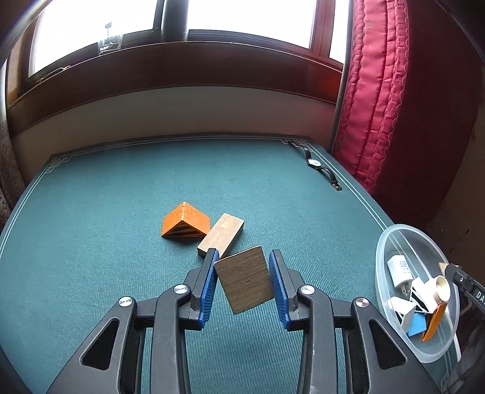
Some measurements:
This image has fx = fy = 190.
Operator: To bring the camera into contact with one of the light wooden block at x=243, y=274 or the orange block at x=185, y=222, which needs less travel?
Robot: The light wooden block
Operator: Switching sharp focus from the light wooden block at x=243, y=274 to the orange block at x=185, y=222, should the focus distance move farther or nearer?
Robot: Farther
